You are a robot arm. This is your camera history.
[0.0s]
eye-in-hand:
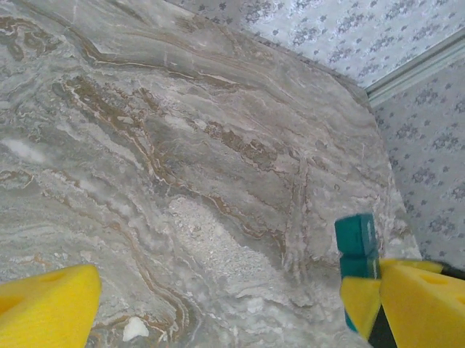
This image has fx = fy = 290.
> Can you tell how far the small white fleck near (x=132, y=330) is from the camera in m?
0.241
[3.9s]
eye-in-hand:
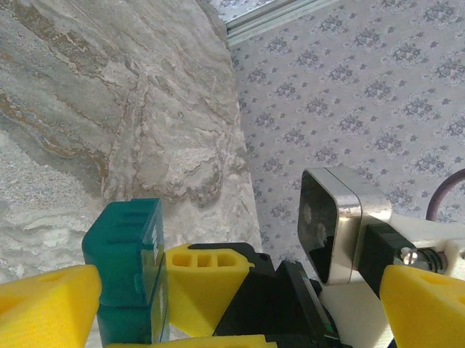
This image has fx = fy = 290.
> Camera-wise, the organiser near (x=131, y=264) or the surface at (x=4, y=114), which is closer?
organiser near (x=131, y=264)
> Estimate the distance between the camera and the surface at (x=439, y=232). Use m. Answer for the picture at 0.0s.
0.622
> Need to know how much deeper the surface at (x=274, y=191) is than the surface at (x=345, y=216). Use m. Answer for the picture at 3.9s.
0.602
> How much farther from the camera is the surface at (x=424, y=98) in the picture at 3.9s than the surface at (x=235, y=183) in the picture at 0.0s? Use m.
0.202
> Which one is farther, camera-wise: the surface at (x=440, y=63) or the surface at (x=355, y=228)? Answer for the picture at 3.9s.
surface at (x=440, y=63)
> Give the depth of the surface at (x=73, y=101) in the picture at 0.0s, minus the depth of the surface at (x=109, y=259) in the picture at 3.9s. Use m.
0.184
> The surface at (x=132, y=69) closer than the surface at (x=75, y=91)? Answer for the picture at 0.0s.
no
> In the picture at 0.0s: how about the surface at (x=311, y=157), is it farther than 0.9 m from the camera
no
